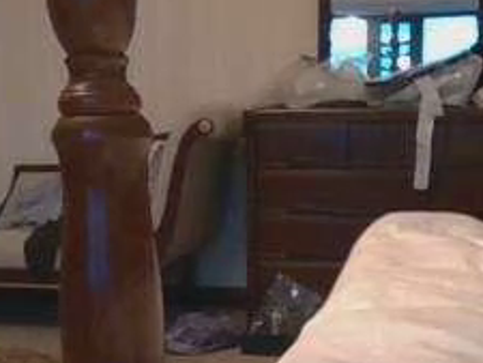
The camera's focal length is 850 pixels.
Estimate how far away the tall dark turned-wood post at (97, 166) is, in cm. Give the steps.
True size ≈ 7.4 cm
Opposite edges: (63, 168), (147, 164)
Size in pixels = √((147 − 63)² + (168 − 164)²) = 84 px
Distance = focal length × true size / size in pixels = 850 × 7.4 / 84 = 74.9 cm
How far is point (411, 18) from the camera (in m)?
3.476
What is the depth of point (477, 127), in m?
3.090
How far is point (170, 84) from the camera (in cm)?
377.8
